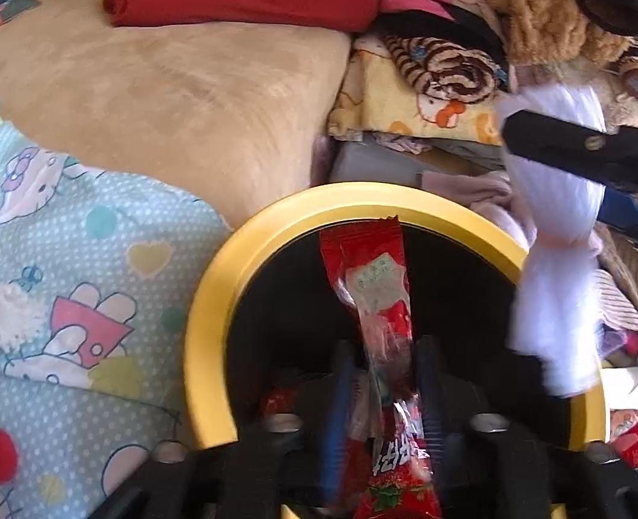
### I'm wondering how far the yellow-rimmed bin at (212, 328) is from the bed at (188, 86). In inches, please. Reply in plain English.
The straight-line distance between the bed at (188, 86) and the yellow-rimmed bin at (212, 328) is 12.7 inches.

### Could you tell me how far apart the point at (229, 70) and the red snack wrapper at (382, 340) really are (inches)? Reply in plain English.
The point at (229, 70) and the red snack wrapper at (382, 340) are 16.5 inches apart.

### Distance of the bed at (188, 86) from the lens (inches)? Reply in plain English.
From the lens, the bed at (188, 86) is about 14.8 inches away.

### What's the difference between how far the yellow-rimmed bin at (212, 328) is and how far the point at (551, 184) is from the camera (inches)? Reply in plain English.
The additional distance from the camera to the yellow-rimmed bin at (212, 328), beyond the point at (551, 184), is 1.8 inches.

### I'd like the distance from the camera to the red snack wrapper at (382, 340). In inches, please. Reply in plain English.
Judging by eye, the red snack wrapper at (382, 340) is 4.5 inches from the camera.

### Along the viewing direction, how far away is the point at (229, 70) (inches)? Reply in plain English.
The point at (229, 70) sits 16.4 inches from the camera.

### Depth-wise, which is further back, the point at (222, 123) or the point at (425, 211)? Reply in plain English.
When the point at (222, 123) and the point at (425, 211) are compared by camera distance, the farther is the point at (222, 123).

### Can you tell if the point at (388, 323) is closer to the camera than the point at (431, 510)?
Nope

